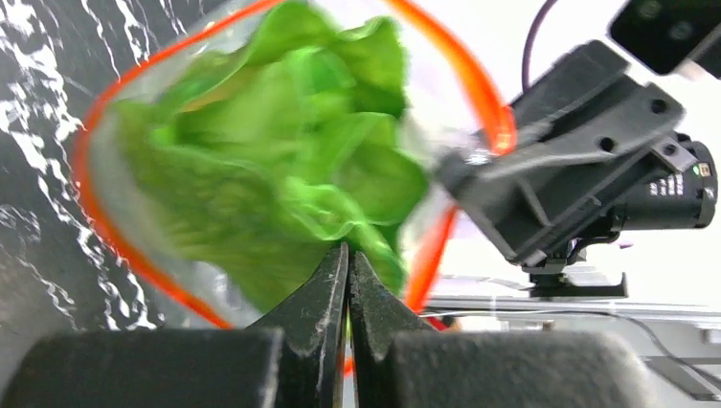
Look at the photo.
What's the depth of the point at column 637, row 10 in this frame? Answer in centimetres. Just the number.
20.5

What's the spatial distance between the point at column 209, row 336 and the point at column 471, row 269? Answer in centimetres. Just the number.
54.6

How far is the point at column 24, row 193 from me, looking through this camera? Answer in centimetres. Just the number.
28.5

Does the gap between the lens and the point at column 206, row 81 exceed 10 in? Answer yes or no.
no

